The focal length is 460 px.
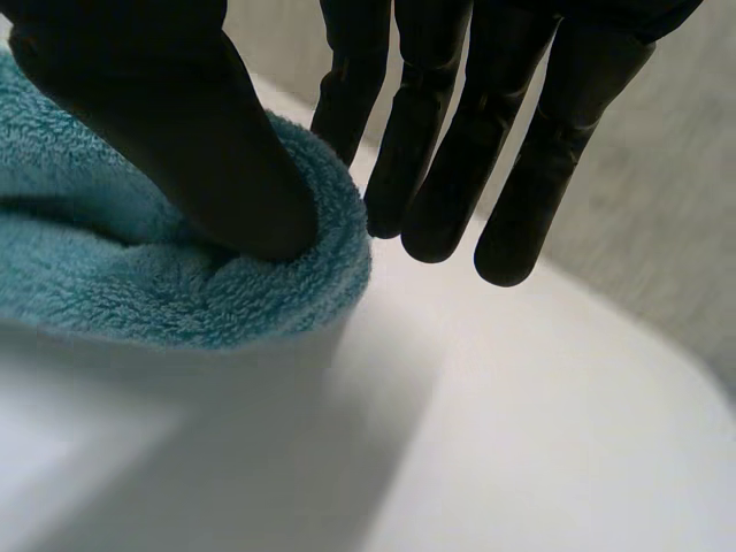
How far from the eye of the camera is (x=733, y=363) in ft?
1.947

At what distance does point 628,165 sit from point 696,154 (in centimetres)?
7.2

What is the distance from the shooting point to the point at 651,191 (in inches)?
22.44

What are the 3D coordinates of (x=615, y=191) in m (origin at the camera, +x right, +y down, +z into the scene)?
(0.327, -0.105, 0.585)

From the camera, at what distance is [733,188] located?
1.765ft

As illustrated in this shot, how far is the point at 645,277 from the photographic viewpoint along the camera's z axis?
0.602 metres

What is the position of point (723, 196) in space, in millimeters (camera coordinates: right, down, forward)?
(436, -92, 544)

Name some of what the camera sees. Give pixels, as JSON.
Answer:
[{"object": "towel", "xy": [138, 265]}]

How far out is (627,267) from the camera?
0.607 m

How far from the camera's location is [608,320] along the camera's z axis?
560 millimetres

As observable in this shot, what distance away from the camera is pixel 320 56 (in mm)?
674

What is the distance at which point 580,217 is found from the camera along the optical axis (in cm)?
61.0

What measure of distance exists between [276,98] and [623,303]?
1.887ft

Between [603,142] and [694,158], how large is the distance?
0.103 m

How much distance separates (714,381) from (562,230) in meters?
0.268
